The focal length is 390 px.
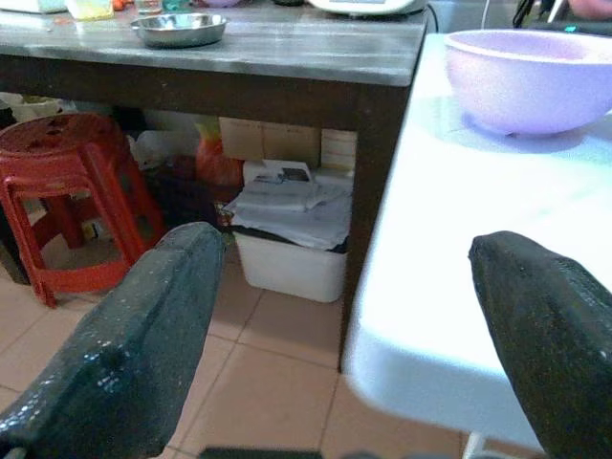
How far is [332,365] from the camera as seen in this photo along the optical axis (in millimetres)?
961

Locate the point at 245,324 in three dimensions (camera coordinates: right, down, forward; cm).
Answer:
(-16.8, 27.9, 106.6)

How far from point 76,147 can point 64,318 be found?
1.639 feet

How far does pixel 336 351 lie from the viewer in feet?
3.259

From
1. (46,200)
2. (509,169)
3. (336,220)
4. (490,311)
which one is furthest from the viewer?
(46,200)

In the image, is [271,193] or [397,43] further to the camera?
[271,193]

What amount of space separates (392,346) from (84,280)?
109.5 cm

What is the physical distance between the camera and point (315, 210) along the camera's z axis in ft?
3.443

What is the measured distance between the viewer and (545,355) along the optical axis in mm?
70

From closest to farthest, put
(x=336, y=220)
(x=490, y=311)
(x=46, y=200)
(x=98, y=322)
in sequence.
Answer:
(x=98, y=322) → (x=490, y=311) → (x=336, y=220) → (x=46, y=200)

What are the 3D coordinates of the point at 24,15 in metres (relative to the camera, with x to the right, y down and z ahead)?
(-0.645, -0.475, 0.889)

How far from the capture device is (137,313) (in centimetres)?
6.2

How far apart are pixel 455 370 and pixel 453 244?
0.080 metres

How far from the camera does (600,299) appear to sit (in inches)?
2.62

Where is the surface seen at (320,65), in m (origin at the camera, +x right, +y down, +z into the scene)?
(0.020, -0.210, 0.513)

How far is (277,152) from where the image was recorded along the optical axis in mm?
1176

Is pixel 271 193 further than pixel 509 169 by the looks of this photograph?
Yes

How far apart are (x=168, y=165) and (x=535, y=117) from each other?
128.0 centimetres

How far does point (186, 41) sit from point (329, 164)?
65.8cm

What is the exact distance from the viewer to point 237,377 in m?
0.939

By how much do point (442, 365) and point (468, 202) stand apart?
129 millimetres

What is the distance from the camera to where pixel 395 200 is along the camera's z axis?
24.1cm

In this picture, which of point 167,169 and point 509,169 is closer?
point 509,169
